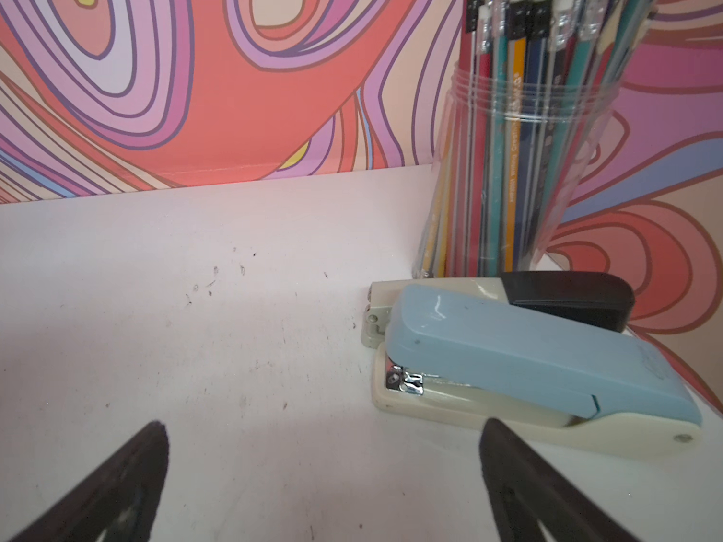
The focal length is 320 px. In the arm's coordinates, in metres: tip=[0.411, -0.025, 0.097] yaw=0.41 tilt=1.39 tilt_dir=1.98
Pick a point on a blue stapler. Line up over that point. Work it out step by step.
Blue stapler: at (477, 359)
Going straight down, the gripper lands at: (326, 537)
Gap right in the picture ≈ 0.072 m
Gap up in the picture ≈ 0.051 m
Picture right, in the arm's axes = (cos(yaw), sin(yaw)) = (cos(0.41), sin(0.41)) = (0.917, 0.399)
Picture up, in the arm's axes = (-sin(yaw), cos(yaw)) = (-0.399, 0.917)
Move = gap right × picture right + gap up × picture up = 0.072 × (0.917, 0.399) + 0.051 × (-0.399, 0.917) = (0.046, 0.075) m
New position = tip + move = (0.411, -0.025) + (0.046, 0.075) = (0.457, 0.050) m
Distance to move = √(0.046² + 0.075²) = 0.088 m
Lined up before moving (within 0.02 m)? 0.088 ≥ 0.02, so no
